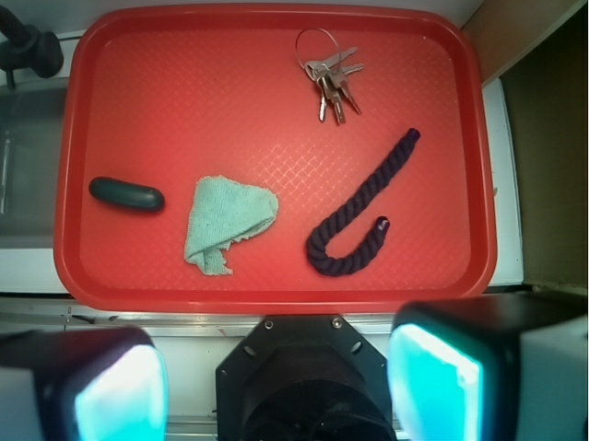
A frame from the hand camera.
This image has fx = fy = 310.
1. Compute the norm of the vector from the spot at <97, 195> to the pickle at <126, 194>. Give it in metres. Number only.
0.032
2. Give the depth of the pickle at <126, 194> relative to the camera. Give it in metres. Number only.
0.267
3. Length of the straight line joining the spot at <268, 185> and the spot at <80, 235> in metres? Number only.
0.189
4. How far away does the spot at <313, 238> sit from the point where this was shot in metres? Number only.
0.280
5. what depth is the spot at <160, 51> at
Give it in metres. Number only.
0.297
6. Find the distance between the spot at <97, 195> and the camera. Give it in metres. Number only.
0.270
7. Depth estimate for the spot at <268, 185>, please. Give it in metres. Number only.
0.288
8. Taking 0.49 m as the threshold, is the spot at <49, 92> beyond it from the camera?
Nope
